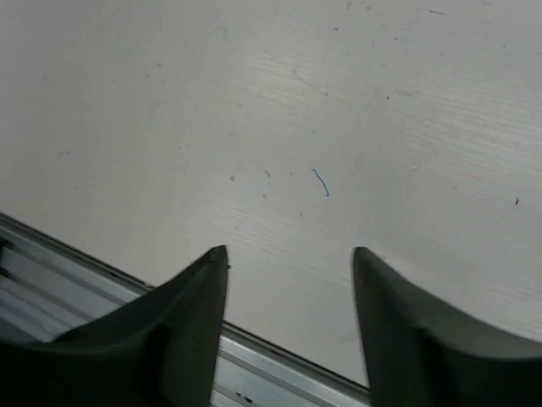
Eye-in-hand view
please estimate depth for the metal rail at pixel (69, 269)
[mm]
Approximately 415 millimetres.
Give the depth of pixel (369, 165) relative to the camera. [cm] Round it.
Approximately 31 centimetres.
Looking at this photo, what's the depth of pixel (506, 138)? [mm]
Approximately 272 millimetres.
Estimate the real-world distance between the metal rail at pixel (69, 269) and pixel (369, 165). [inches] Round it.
Approximately 12 inches.
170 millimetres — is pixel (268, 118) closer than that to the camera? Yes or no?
No.
